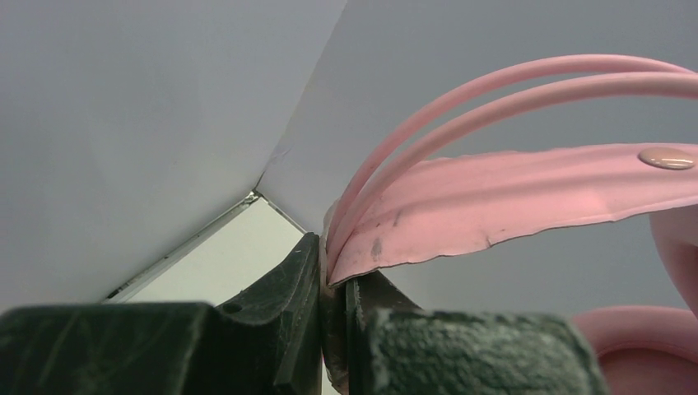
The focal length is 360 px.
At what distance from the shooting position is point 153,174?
1.592ft

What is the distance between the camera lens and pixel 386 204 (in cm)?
10.8

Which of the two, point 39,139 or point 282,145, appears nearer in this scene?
point 39,139

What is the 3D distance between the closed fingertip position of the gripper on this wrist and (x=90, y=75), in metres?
0.290

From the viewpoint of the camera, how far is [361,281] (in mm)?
94

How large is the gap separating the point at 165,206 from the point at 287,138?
1.020 ft

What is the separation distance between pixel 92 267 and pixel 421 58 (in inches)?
23.52

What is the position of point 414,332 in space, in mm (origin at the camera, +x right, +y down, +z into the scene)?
(6, 12, 33)

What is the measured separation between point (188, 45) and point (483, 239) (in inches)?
15.37

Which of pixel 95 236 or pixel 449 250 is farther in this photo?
pixel 95 236

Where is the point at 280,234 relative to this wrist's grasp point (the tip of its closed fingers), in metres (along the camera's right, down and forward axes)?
(-0.157, 0.063, 0.715)

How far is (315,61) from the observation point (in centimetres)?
66.1

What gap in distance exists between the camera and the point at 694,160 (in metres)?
0.089

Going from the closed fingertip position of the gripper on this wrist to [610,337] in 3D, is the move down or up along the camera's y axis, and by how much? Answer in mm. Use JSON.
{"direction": "down", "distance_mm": 55}

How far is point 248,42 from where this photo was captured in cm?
45.5

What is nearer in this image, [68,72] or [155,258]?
[68,72]

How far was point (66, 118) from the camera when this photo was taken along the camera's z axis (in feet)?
1.018

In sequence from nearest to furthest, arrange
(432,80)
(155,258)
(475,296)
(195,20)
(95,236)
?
(195,20), (95,236), (432,80), (155,258), (475,296)

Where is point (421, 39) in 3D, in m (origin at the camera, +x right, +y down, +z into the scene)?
(0.118, -0.259, 0.563)

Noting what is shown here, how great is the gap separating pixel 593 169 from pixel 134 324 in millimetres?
108

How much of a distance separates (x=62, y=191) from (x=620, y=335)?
482mm

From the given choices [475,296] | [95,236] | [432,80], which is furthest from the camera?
[475,296]

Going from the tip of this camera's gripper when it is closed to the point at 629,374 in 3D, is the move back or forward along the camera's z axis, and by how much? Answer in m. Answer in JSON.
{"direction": "forward", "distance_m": 0.023}

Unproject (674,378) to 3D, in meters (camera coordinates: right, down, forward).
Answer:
(0.151, 0.081, 0.163)

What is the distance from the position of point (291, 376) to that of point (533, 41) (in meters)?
0.579

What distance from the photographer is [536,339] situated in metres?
0.032

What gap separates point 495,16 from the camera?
505 mm
